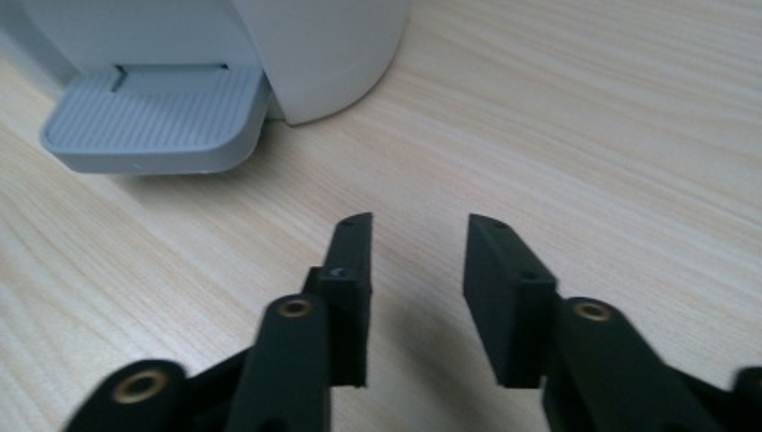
### Need the pedal's length. (in cm) Number only.
6.9

### So how far away from us is the pedal in this picture? (in cm) Number only.
12.7

